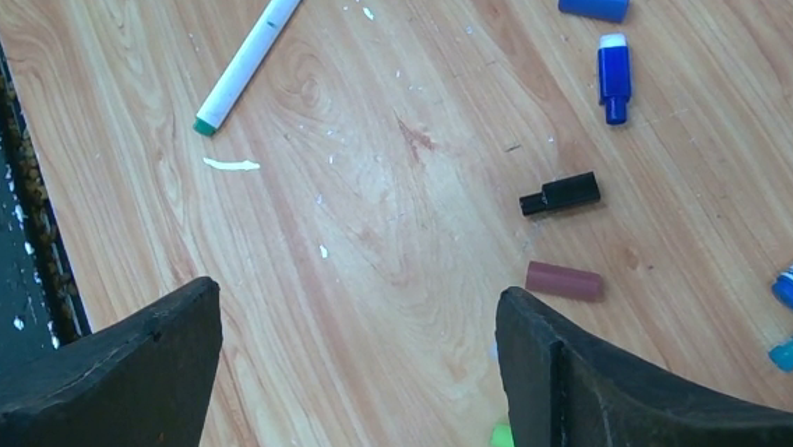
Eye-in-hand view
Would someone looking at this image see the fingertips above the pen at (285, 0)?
No.

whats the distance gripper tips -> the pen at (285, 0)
8.7 inches.

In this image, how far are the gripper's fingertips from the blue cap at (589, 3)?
7.8 inches.

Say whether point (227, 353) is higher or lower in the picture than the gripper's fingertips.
Lower.

